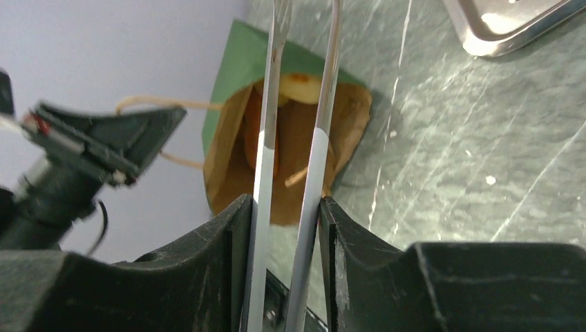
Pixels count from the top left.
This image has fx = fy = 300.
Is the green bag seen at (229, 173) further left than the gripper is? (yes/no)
yes

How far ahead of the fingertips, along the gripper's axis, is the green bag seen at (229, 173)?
18.1cm

